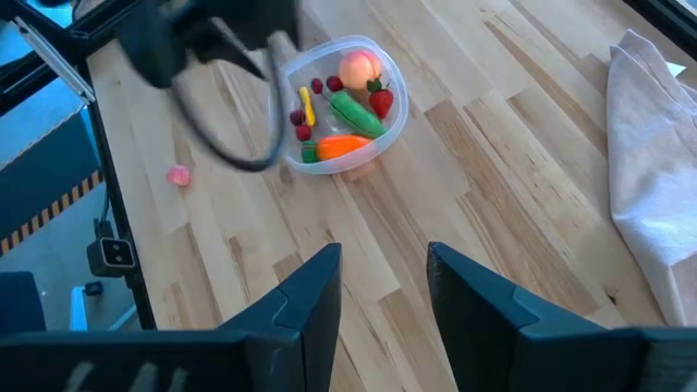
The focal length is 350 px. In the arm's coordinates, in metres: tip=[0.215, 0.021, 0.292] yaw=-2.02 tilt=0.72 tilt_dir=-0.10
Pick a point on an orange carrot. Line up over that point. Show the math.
Orange carrot: pixel (338, 145)
Spot straight below the gripper: (445, 295)
Offset right in the picture ≈ -0.115 m
Offset up in the picture ≈ 0.182 m
Picture right, in the arm's axes = (cos(yaw), sin(yaw)) = (cos(-2.02), sin(-2.02)) = (-0.434, -0.901)
Picture up, in the arm's axes = (-sin(yaw), cos(yaw)) = (0.901, -0.434)
Move = offset right * picture right + offset up * picture up = -0.115 * (-0.434, -0.901) + 0.182 * (0.901, -0.434) = (0.214, 0.025) m
New position = tip + move = (0.215, 0.021) + (0.214, 0.025) = (0.429, 0.046) m
Distance to move = sqrt(0.214^2 + 0.025^2) = 0.215 m
Lined up already (within 0.02 m)? 0.215 >= 0.02, so no
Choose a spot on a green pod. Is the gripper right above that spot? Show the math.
Green pod: pixel (350, 110)
Spot straight below the gripper: (445, 295)
Offset right in the picture ≈ -0.097 m
Offset up in the picture ≈ 0.223 m
Picture right, in the arm's axes = (cos(yaw), sin(yaw)) = (cos(-2.02), sin(-2.02)) = (-0.434, -0.901)
Picture up, in the arm's axes = (-sin(yaw), cos(yaw)) = (0.901, -0.434)
Move = offset right * picture right + offset up * picture up = -0.097 * (-0.434, -0.901) + 0.223 * (0.901, -0.434) = (0.243, -0.009) m
New position = tip + move = (0.215, 0.021) + (0.243, -0.009) = (0.458, 0.012) m
Distance to move = sqrt(0.243^2 + (-0.009)^2) = 0.243 m
Lined up (within 0.02 m)? 0.243 >= 0.02, so no
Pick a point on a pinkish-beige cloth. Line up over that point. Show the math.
Pinkish-beige cloth: pixel (651, 107)
Spot straight below the gripper: (445, 295)
Offset right in the picture ≈ 0.232 m
Offset up in the picture ≈ 0.193 m
Picture right, in the arm's axes = (cos(yaw), sin(yaw)) = (cos(-2.02), sin(-2.02)) = (-0.434, -0.901)
Picture up, in the arm's axes = (-sin(yaw), cos(yaw)) = (0.901, -0.434)
Move = offset right * picture right + offset up * picture up = 0.232 * (-0.434, -0.901) + 0.193 * (0.901, -0.434) = (0.073, -0.293) m
New position = tip + move = (0.215, 0.021) + (0.073, -0.293) = (0.288, -0.272) m
Distance to move = sqrt(0.073^2 + (-0.293)^2) = 0.302 m
Lined up already (within 0.02 m)? 0.302 >= 0.02, so no
